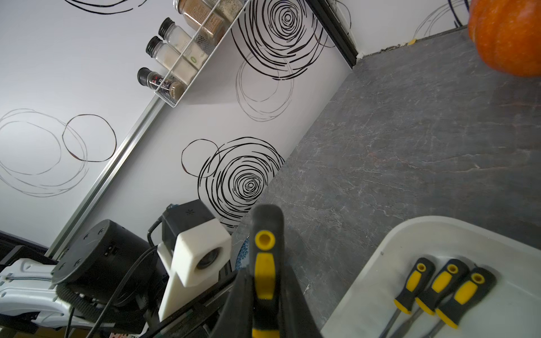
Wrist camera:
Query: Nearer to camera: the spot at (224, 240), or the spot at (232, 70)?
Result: The spot at (224, 240)
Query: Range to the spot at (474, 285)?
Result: 0.179 m
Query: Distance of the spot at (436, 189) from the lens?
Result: 0.259 m
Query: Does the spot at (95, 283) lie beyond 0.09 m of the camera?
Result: Yes
